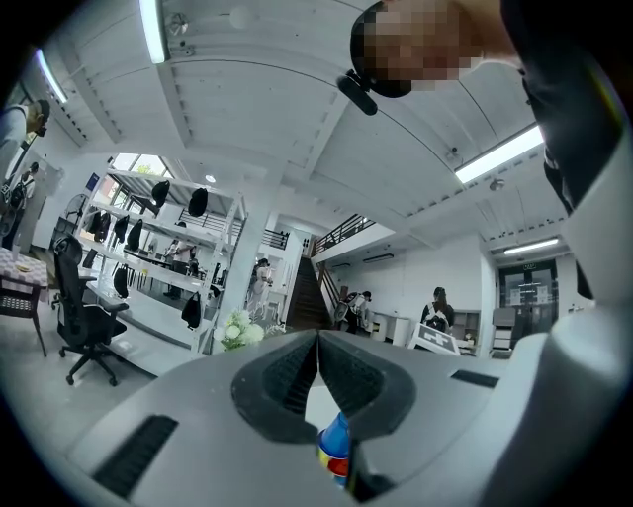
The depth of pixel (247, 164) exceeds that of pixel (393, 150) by 0.33 metres.
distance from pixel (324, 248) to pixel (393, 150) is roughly 3.96 metres
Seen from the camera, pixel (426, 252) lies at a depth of 2.93 metres.
